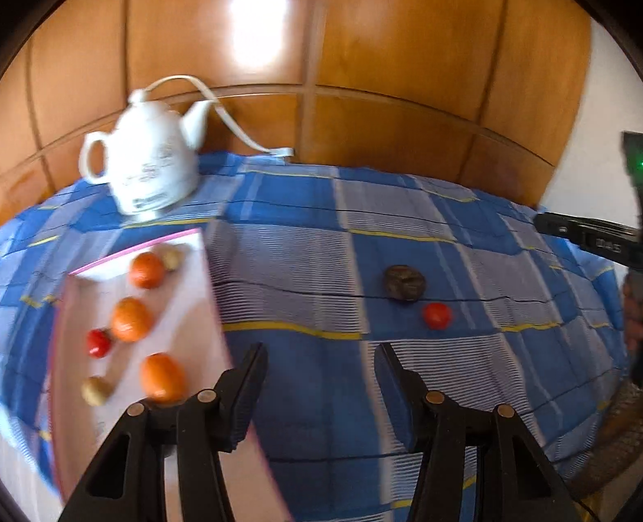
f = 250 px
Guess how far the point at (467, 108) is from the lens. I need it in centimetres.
40.8 centimetres

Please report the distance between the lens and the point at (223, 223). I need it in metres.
0.302 metres

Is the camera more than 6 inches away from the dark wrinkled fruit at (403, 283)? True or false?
true

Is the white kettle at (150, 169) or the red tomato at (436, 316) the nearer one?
the red tomato

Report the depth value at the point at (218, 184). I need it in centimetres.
38.6 centimetres

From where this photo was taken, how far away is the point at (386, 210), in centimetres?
38.1 centimetres

